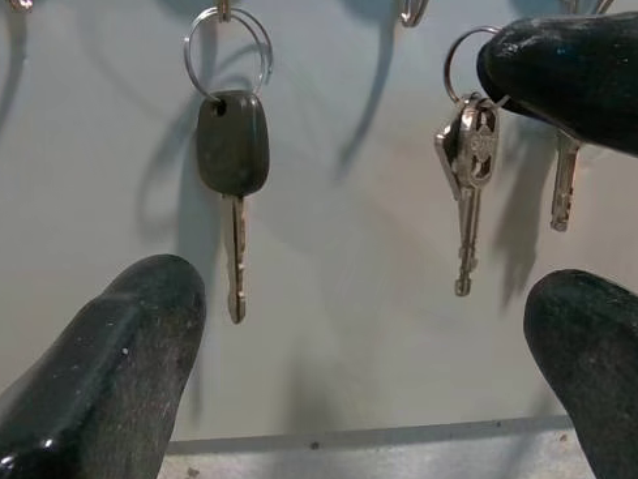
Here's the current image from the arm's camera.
Would you say pixel (235, 171) lies more than 37 centimeters from where the camera is? No
Which is more close to camera, pixel (285, 106) or pixel (544, 467)? Pixel (285, 106)
Given pixel (625, 139) and pixel (291, 432), return the one closer to the camera. Pixel (625, 139)
distance camera pixel (86, 240)
(Unit: cm) 19.0 centimeters
What depth does the camera see pixel (273, 346) at (cm)? 20.9 centimeters
Pixel (285, 106) is how far from pixel (273, 346) (cm)? 9.2 centimeters
